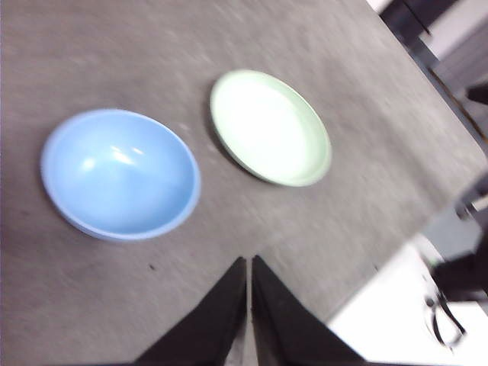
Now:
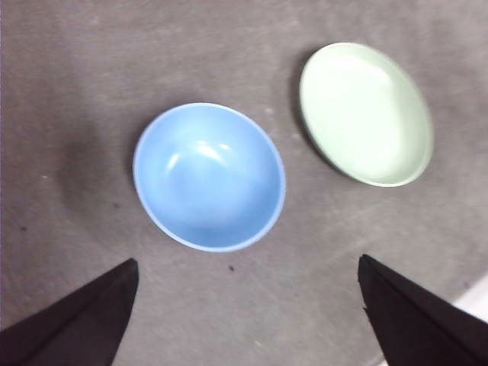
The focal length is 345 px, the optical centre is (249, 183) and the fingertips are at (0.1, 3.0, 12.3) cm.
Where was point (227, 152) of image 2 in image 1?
[141, 157]
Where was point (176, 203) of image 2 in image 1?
[89, 201]
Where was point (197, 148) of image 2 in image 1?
[111, 154]
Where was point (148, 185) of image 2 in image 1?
[59, 184]
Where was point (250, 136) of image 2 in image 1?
[163, 140]
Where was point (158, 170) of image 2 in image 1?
[70, 173]
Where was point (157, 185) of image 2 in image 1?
[70, 186]
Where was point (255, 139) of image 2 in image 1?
[169, 142]
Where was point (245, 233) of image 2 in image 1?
[161, 224]
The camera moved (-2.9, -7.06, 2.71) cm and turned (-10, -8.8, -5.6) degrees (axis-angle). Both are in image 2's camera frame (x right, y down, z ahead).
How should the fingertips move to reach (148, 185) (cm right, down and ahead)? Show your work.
Match in image 1: (59, 184)
Lens distortion: small
With the camera's turn undone = (59, 184) rotated by (10, 8.8, 5.6) degrees = (124, 110)
Disparity in y = 110 - 185 = -75 px
Pixels from centre = 110 - 183 = -73 px
Depth = (focal length × move down - pixels from centre × move ahead) / disparity = (345 × (-7.06) - (-73) × 2.71) / (-75) = (-2435.7 - (-197.83)) / (-75) = -2237.87 / (-75) = 29.8 cm
Right of the camera = (x - centre x) × depth / focal length = (148 - 249) × 29.8 / 345 = -8.7 cm
Down from the camera = (y - centre y) × depth / focal length = (185 - 183) × 29.8 / 345 = 0.2 cm
From the fingertips = (right, down, depth) - fingertips = (-8.7, 0.2, 29.8) - (0.1, 3.0, 12.3) = (-8.8, -2.8, 17.5) cm
If I closed now, would that point be between the fingertips? no
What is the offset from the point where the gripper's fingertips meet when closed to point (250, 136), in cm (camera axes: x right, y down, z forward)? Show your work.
Match in image 1: (163, 140)
Lens distortion: small
With the camera's turn undone = (163, 140) rotated by (10, 8.8, 5.6) degrees = (223, 73)
Disparity in y = 73 - 136 = -63 px
Pixels from centre = 73 - 183 = -110 px
Depth = (focal length × move down - pixels from centre × move ahead) / disparity = (345 × (-7.06) - (-110) × 2.71) / (-63) = (-2435.7 - (-298.1)) / (-63) = -2137.6 / (-63) = 33.9 cm
Right of the camera = (x - centre x) × depth / focal length = (250 - 249) × 33.9 / 345 = 0.1 cm
Down from the camera = (y - centre y) × depth / focal length = (136 - 183) × 33.9 / 345 = -4.6 cm
From the fingertips = (right, down, depth) - fingertips = (0.1, -4.6, 33.9) - (0.1, 3.0, 12.3) = (0.0, -7.6, 21.6) cm
If I closed now, would that point be between the fingertips? no
